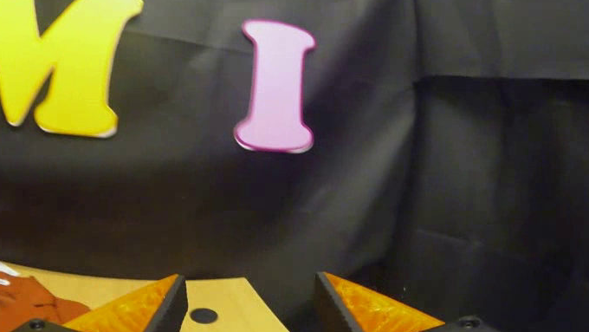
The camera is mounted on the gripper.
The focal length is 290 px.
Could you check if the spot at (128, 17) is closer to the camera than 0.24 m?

no

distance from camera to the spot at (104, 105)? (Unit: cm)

38.1 cm

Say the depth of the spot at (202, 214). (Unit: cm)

53.4 cm

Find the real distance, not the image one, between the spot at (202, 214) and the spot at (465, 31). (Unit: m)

0.961 m

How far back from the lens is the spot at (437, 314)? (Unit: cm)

63.8 cm

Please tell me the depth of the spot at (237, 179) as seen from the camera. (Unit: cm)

55.4 cm

